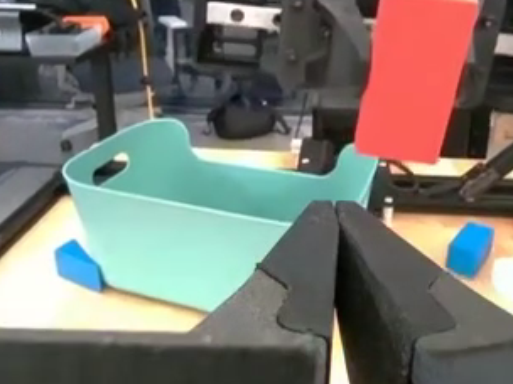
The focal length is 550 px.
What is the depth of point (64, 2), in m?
2.13
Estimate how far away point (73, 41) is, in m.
1.84
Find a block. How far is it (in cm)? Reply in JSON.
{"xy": [78, 268], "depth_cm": 51.8}
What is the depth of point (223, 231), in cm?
43.0
